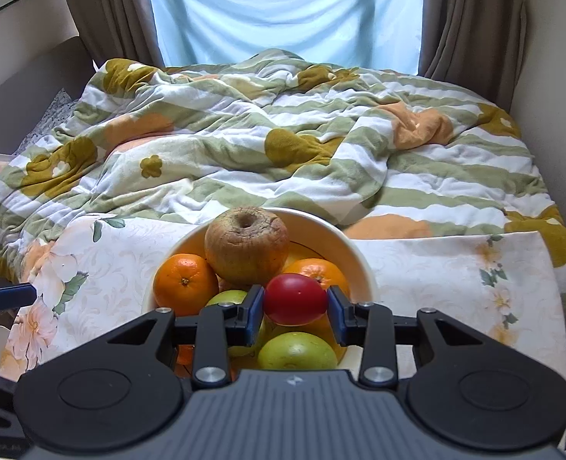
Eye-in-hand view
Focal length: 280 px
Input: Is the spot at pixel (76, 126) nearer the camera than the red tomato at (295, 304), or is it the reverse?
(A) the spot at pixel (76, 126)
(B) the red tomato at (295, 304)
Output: B
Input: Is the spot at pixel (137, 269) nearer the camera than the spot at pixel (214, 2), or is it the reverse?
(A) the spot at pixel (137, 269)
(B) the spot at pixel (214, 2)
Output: A
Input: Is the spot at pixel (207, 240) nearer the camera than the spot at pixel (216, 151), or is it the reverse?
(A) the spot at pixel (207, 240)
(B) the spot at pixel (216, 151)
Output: A
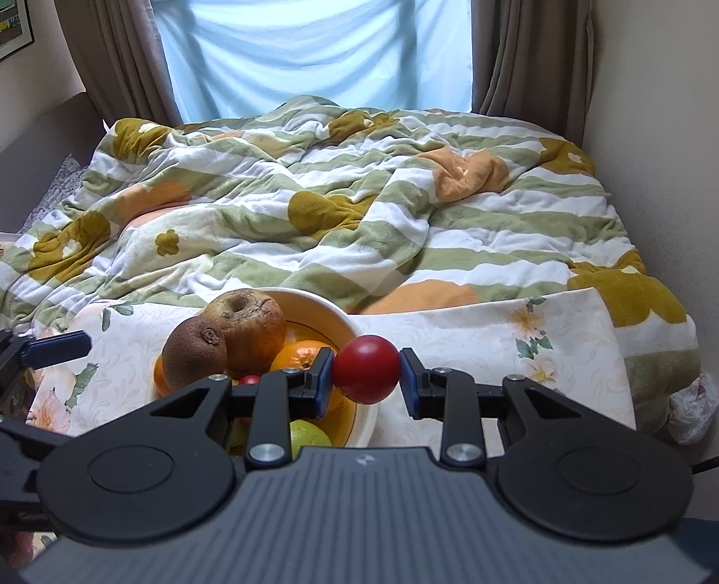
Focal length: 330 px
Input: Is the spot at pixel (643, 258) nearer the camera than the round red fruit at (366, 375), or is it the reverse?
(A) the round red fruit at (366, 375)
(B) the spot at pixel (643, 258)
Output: A
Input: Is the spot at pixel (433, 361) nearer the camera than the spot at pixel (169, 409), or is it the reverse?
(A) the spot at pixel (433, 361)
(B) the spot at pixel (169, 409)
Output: B
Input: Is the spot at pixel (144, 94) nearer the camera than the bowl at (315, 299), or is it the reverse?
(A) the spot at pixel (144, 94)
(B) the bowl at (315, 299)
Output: B
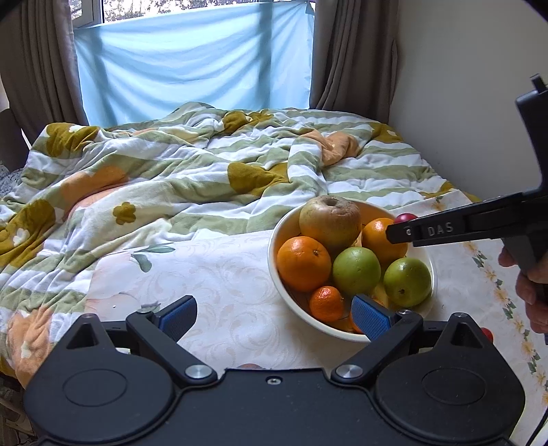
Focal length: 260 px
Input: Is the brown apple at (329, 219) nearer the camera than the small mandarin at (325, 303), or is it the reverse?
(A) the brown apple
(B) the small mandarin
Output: B
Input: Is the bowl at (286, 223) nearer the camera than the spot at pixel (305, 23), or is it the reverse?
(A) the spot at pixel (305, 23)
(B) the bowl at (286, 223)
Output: B
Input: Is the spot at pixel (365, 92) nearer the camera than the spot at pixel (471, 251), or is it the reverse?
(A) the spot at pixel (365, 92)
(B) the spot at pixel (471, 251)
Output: B
